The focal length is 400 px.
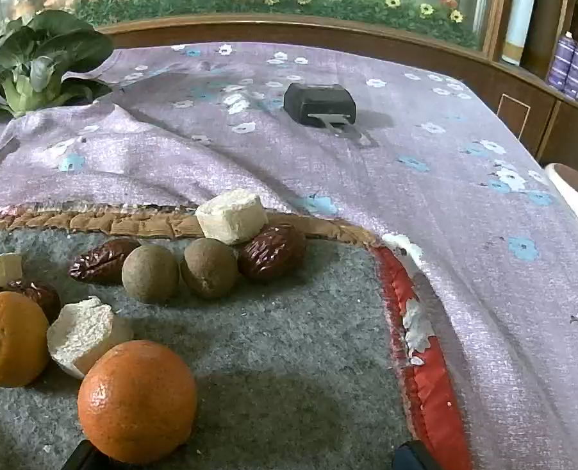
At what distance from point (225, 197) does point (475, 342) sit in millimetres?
120

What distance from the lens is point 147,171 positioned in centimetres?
23.2

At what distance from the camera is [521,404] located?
125mm

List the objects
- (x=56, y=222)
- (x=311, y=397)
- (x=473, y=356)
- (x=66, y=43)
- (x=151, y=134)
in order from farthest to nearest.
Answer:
(x=66, y=43) > (x=151, y=134) > (x=56, y=222) > (x=473, y=356) > (x=311, y=397)

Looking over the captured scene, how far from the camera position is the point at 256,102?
346 millimetres

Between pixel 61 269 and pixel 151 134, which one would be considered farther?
pixel 151 134

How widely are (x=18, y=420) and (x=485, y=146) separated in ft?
1.225

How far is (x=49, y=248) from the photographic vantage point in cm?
16.7

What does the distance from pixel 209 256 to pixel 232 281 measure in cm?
1.3

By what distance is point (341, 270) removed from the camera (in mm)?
159

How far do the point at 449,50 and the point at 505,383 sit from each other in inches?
50.28

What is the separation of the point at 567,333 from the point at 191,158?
8.86 inches

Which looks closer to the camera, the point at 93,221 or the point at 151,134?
the point at 93,221

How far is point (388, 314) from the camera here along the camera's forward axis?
0.479 feet

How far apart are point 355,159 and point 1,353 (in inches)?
9.27

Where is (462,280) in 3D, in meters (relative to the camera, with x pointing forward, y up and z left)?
(0.179, -0.018, -0.085)

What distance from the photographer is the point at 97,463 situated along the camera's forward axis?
84 millimetres

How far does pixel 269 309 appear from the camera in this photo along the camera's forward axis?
0.486ft

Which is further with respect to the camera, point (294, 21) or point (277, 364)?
point (294, 21)

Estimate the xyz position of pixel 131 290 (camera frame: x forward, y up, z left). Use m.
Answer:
(0.138, -0.019, 0.058)

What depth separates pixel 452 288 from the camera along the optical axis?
16.9 cm

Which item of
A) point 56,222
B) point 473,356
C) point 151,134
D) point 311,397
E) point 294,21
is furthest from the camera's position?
point 294,21

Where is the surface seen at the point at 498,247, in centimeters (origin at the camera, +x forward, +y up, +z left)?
(20.6, 0.0, -12.0)
